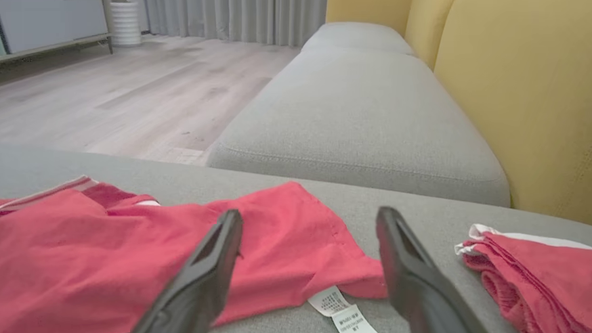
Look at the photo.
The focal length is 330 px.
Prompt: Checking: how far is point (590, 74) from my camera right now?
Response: around 45.4 cm

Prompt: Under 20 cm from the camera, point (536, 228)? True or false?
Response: false

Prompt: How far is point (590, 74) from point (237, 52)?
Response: around 301.1 cm

